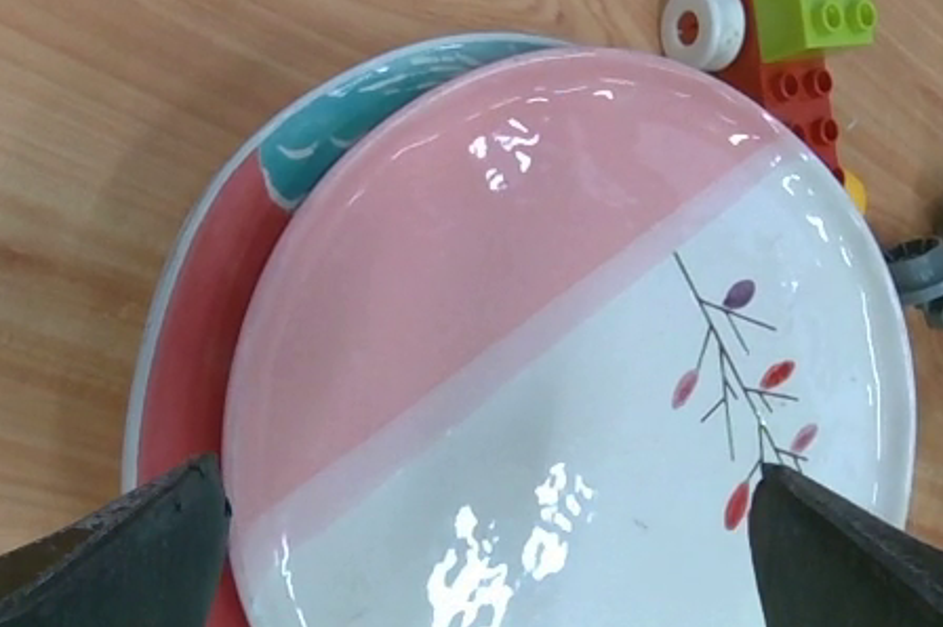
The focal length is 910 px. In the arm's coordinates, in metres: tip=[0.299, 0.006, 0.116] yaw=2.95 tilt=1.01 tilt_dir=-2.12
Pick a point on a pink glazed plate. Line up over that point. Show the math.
Pink glazed plate: at (575, 314)
Going straight down, the gripper lands at: (337, 454)
Error right in the picture ~ 0.063 m
Error up in the picture ~ 0.036 m
Picture right, in the arm's axes = (cos(yaw), sin(yaw)) = (cos(2.95), sin(2.95)) = (-0.982, 0.190)
Picture up, in the arm's axes = (-sin(yaw), cos(yaw)) = (-0.190, -0.982)
Move = error right * picture right + error up * picture up = 0.063 * (-0.982, 0.190) + 0.036 * (-0.190, -0.982) = (-0.069, -0.023) m
Target = tip + move = (0.299, 0.006) + (-0.069, -0.023) = (0.230, -0.017) m
Distance to move = sqrt((-0.069)**2 + (-0.023)**2) = 0.073 m
Already lined up (within 0.02 m)? 0.073 >= 0.02, so no
